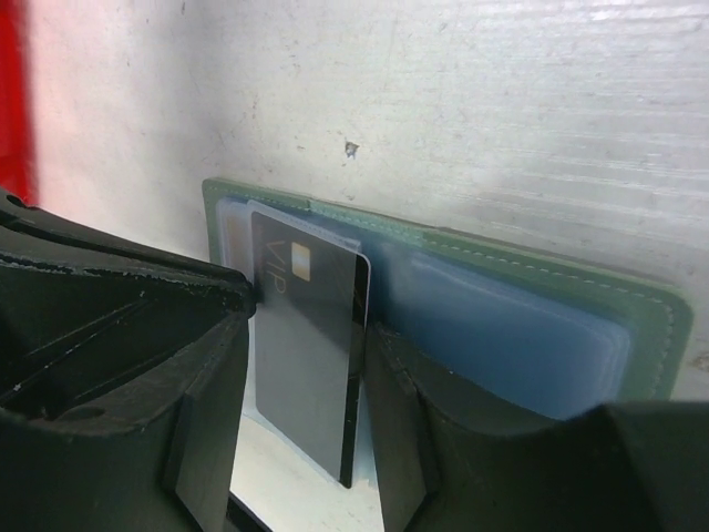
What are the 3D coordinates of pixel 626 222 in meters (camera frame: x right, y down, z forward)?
(0.053, -0.009, 0.098)

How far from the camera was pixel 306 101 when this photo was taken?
141mm

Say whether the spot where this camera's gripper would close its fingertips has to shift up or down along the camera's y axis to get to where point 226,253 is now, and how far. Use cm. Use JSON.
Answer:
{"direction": "up", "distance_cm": 2.3}

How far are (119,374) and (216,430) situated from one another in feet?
0.245

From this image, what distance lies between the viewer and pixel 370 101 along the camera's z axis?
12.7 cm

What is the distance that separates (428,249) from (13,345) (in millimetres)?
122

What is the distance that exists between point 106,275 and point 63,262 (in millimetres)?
13

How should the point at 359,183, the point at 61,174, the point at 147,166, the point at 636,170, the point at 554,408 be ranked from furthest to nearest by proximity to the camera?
the point at 61,174 > the point at 147,166 > the point at 359,183 > the point at 554,408 > the point at 636,170

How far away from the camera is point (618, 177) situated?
9.6 centimetres

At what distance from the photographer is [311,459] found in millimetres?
179

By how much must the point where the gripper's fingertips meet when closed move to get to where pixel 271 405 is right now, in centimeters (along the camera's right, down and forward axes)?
(-1.7, 3.7, 3.8)

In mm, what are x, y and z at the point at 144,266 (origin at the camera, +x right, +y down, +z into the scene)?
(-66, 0, 146)

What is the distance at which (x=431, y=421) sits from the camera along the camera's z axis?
2.91 inches

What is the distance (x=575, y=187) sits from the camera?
0.334ft

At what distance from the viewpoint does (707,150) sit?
8.6cm

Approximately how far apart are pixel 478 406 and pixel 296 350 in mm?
96

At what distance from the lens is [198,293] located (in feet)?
0.510

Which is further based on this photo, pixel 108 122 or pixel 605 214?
pixel 108 122

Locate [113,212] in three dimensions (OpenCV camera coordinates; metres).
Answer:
(-0.137, -0.031, 0.262)

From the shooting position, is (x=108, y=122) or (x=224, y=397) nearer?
(x=224, y=397)

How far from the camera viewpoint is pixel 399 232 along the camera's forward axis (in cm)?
13.2

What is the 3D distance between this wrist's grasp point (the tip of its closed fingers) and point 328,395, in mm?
29

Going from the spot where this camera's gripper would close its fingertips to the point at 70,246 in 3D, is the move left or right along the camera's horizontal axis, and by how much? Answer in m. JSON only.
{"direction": "left", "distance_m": 0.069}

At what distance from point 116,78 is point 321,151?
128 millimetres

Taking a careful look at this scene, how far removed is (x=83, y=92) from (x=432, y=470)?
255 mm

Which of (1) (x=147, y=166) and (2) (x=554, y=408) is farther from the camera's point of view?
(1) (x=147, y=166)

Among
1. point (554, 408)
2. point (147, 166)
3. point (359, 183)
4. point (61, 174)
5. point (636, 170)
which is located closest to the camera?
point (636, 170)
